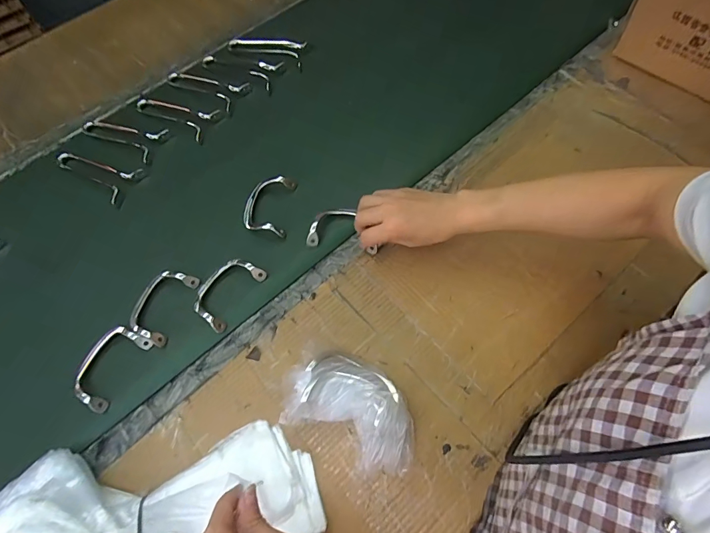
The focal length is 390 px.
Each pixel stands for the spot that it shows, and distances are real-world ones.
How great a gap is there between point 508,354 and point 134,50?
2.929ft

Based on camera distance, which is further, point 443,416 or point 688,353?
point 443,416

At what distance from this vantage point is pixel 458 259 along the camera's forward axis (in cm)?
53.7

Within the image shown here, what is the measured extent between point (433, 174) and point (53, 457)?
0.60 metres

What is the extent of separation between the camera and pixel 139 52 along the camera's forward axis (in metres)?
0.79

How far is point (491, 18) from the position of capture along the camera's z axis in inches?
40.93

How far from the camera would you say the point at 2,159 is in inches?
26.73

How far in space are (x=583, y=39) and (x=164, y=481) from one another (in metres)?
1.34

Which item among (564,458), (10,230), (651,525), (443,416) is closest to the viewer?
(651,525)

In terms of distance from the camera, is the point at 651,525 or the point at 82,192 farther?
the point at 82,192

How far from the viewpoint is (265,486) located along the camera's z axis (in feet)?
1.35

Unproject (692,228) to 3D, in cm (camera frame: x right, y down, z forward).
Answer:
(26.6, -3.0, 30.8)

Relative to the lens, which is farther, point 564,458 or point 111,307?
point 111,307

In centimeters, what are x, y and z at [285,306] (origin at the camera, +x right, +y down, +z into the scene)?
(-9.4, 5.4, 52.7)

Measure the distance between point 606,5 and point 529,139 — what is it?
607 millimetres

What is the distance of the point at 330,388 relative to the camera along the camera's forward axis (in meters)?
0.44

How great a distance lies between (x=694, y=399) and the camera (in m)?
0.21

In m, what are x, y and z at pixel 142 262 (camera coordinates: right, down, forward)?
(-0.354, -0.006, 0.650)

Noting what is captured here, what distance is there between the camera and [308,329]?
0.51 m

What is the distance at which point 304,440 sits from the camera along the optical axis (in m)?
0.45

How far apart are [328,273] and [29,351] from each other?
46.0 cm

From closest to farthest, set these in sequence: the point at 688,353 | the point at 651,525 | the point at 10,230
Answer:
1. the point at 651,525
2. the point at 688,353
3. the point at 10,230

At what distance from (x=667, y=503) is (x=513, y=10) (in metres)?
1.13
